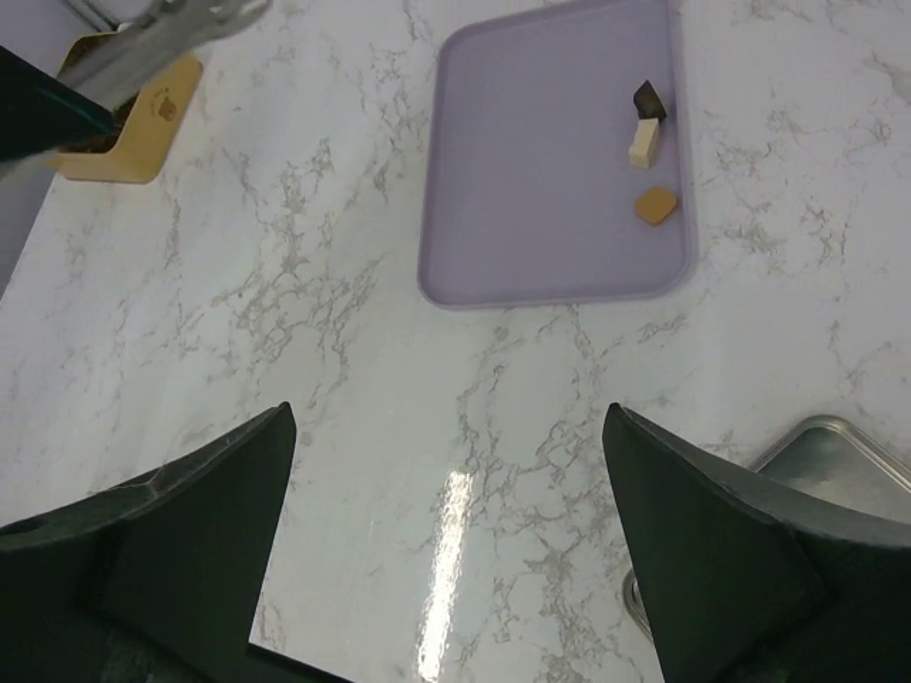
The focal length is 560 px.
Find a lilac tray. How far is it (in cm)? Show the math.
Pixel: (533, 181)
Endpoints: (429, 162), (677, 144)
Span in pixels = sqrt((677 - 429)**2 + (162 - 144)**2) = 249 px
Physical span ~ 22.1 cm
Depth = focal length * physical span / span in pixels = 560 * 22.1 / 249 = 49.7 cm
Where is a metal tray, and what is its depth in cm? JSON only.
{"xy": [823, 458], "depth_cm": 35.0}
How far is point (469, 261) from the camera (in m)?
0.484
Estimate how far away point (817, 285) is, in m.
0.387
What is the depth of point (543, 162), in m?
0.490
